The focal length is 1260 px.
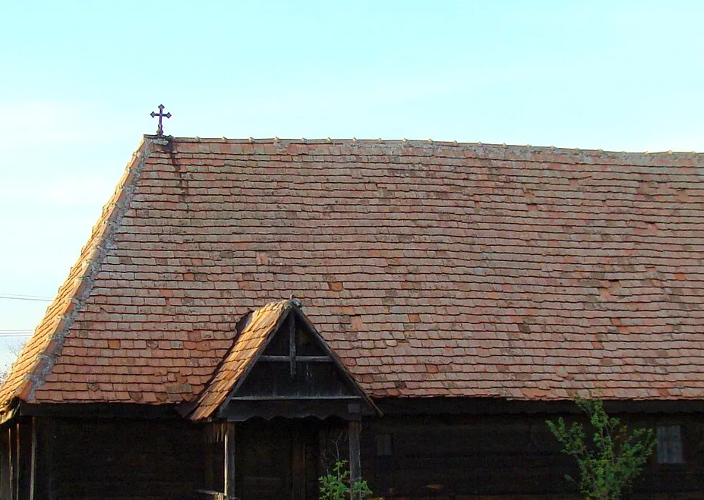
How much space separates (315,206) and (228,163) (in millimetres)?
1873

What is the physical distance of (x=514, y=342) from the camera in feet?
68.6

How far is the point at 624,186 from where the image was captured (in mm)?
24767

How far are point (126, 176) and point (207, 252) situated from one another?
8.20 ft

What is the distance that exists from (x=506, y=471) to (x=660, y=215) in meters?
6.59

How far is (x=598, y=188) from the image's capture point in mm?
24591

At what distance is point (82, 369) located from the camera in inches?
755

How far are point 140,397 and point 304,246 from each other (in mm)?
4538

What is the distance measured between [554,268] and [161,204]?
279 inches

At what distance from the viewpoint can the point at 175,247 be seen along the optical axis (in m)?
21.6

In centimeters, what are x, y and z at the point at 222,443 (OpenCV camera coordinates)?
(-195, 293, 1904)

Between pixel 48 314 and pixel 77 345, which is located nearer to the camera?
pixel 77 345

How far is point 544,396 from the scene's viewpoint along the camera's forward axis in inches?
780

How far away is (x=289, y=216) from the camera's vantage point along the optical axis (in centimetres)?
2268

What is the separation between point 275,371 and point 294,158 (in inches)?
269

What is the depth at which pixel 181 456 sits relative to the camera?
1999cm

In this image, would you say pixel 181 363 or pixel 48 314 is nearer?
pixel 181 363

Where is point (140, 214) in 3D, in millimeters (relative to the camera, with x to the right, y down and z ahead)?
(-3673, -617, 21988)

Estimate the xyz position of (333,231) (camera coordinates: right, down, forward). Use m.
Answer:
(-0.34, -0.33, 22.53)

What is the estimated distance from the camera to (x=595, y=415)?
19.5m
